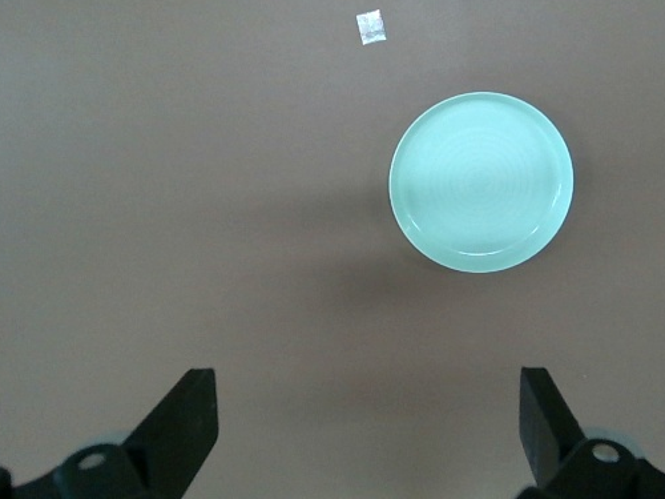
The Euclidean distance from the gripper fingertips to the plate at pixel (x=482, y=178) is 38 cm.
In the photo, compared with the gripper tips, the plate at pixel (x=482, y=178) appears higher.
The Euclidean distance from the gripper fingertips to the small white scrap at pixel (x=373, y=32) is 40 cm.
